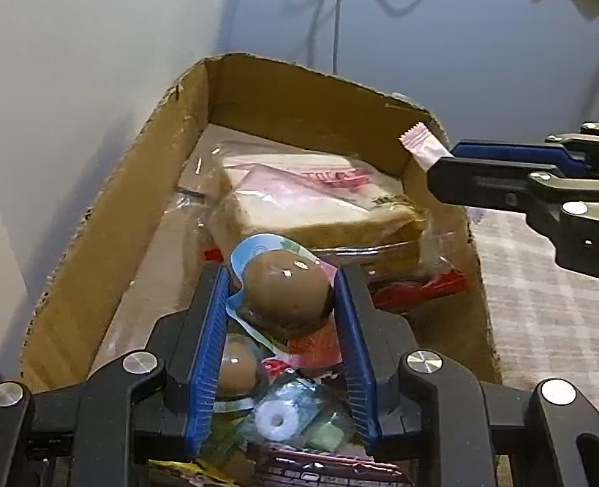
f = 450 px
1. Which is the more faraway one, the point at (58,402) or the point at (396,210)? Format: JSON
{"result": "point at (396,210)"}
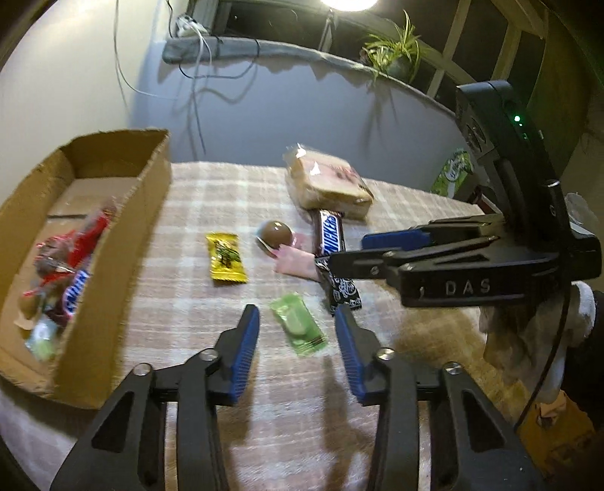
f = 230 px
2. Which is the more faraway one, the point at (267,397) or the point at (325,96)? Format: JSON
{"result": "point at (325,96)"}
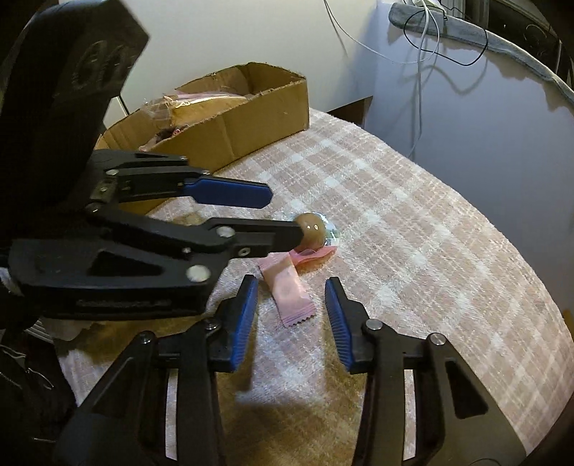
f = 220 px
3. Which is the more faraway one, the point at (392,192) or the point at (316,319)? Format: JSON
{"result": "point at (392,192)"}
